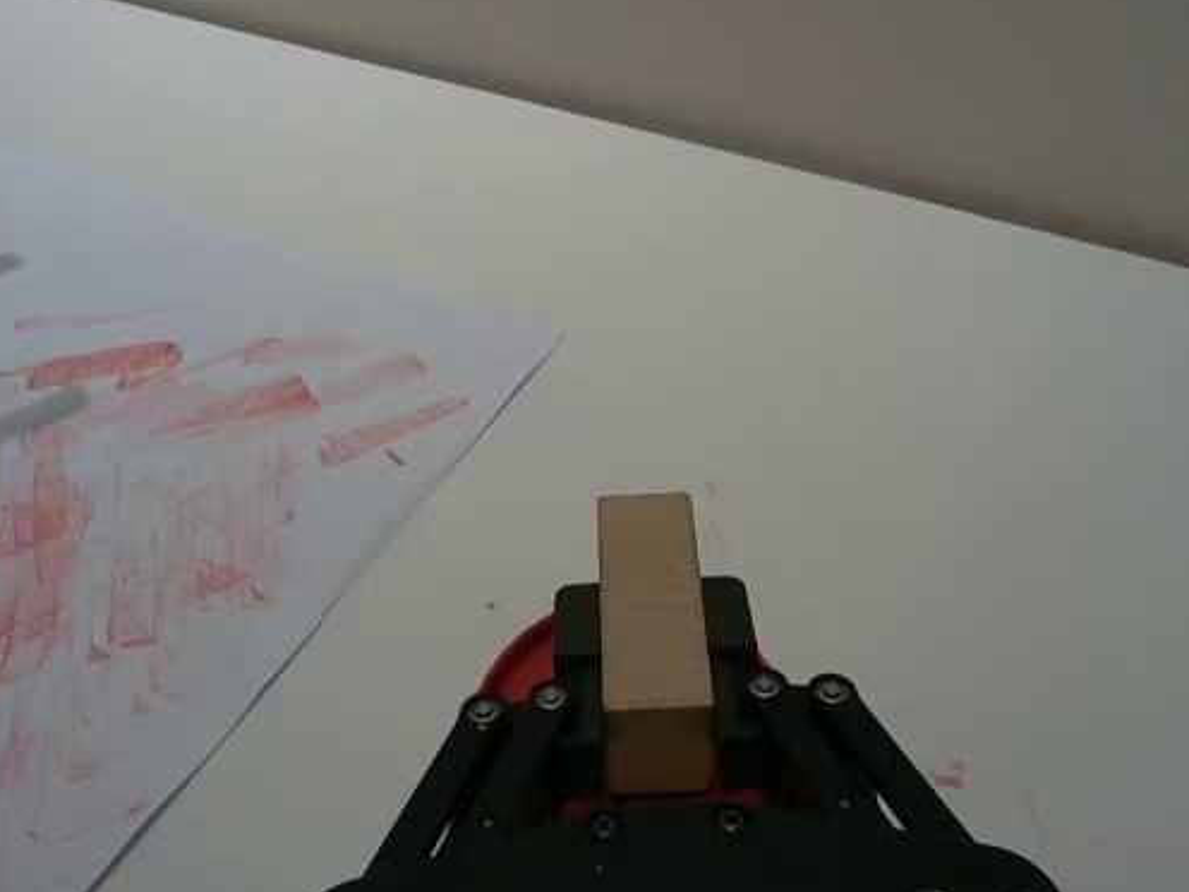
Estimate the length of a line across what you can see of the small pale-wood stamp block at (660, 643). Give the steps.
True size ≈ 1.7 cm
Edge pixels: (599, 646), (705, 641)
Apparent size = √((705 − 599)² + (646 − 641)²) = 106 px
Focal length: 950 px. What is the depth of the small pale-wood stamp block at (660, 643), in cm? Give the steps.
Distance from the camera = focal length × true size / apparent size = 950 × 1.7 / 106 = 15.2 cm
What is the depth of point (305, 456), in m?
0.248
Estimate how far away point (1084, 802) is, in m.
0.186
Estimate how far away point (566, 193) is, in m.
0.347
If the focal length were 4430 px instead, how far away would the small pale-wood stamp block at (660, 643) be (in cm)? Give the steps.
Distance from the camera = focal length × true size / apparent size = 4430 × 1.7 / 106 = 71.0 cm
